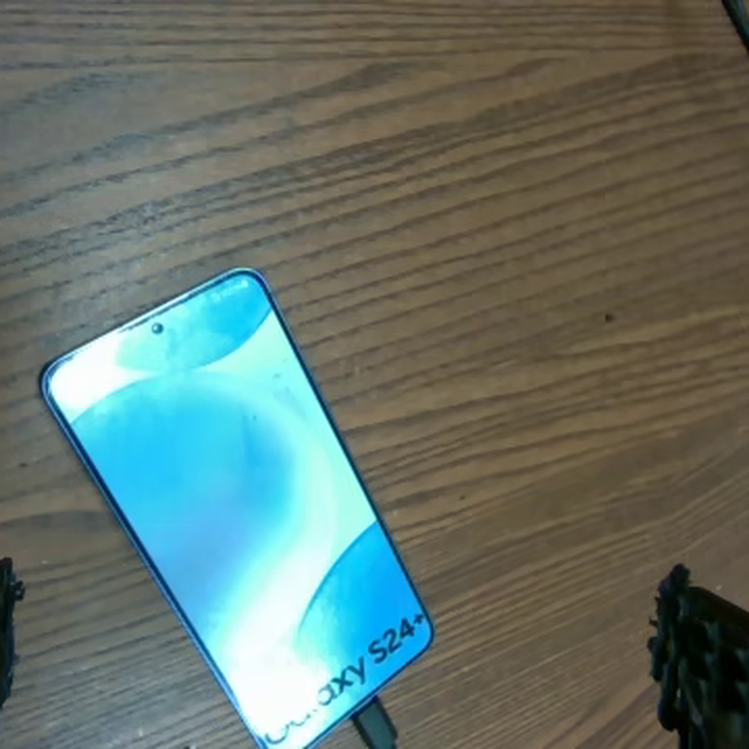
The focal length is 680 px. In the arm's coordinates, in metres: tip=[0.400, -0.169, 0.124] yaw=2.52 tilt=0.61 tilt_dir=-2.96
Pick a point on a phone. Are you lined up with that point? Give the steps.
Phone: at (184, 396)
Spot straight below the gripper: (156, 472)
Error right in the picture ≈ 0.008 m
Error up in the picture ≈ 0.023 m
Picture right, in the arm's axes = (cos(yaw), sin(yaw)) = (cos(2.52), sin(2.52)) = (-0.813, 0.582)
Picture up, in the arm's axes = (-sin(yaw), cos(yaw)) = (-0.582, -0.813)
Move = error right · picture right + error up · picture up = 0.008 · (-0.813, 0.582) + 0.023 · (-0.582, -0.813) = (-0.020, -0.014) m
Goal = tip + move = (0.400, -0.169) + (-0.020, -0.014) = (0.380, -0.183) m
Distance to move = √((-0.020)² + (-0.014)²) = 0.024 m
Lined up (within 0.02 m)? 0.024 ≥ 0.02, so no
